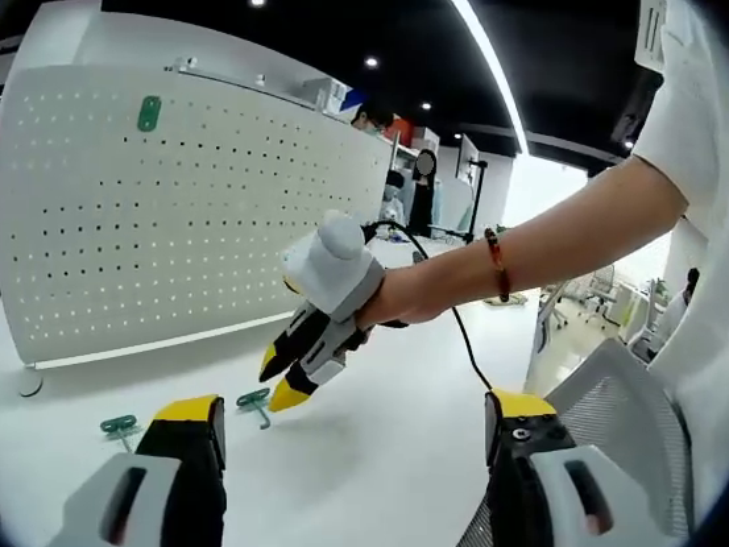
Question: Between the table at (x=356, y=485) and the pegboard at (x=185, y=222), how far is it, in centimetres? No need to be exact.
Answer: 36cm.

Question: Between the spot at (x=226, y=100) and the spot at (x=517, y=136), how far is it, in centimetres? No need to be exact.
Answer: 517cm.

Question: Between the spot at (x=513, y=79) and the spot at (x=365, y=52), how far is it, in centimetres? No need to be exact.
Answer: 199cm.

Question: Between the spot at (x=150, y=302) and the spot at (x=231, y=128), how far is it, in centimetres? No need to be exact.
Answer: 26cm.

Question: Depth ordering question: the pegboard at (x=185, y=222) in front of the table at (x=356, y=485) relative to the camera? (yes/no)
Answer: No.

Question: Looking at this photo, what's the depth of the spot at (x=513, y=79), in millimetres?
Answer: 2626mm.

